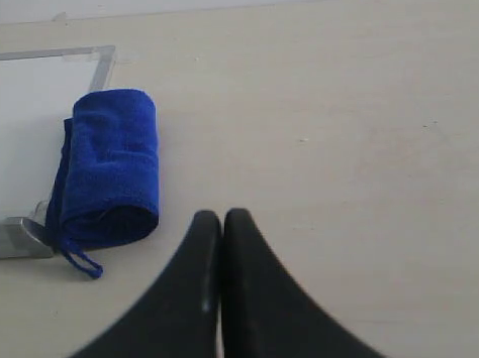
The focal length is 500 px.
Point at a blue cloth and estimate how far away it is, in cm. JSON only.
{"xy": [102, 206], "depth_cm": 34.3}
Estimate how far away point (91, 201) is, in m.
0.345
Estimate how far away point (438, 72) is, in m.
0.504
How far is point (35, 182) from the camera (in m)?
0.411
